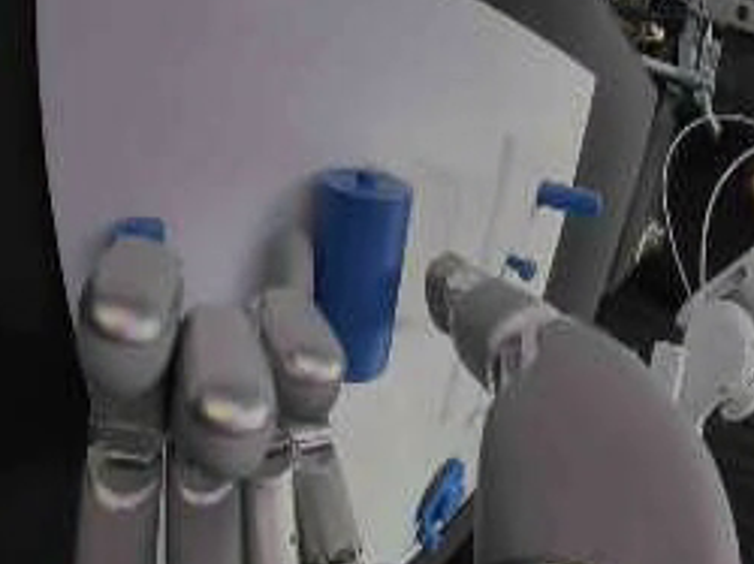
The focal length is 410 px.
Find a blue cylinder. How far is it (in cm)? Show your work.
Position in the image: (360, 260)
Opposite edges: (315, 275), (402, 275)
Span in the image = 402 − 315 = 87 px
True span ≈ 3.0 cm
Depth = focal length × true span ÷ span in the image = 410 × 3.0 ÷ 87 = 14.1 cm
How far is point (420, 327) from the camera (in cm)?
22.9
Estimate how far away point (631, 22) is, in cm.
99.8
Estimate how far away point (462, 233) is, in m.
0.225
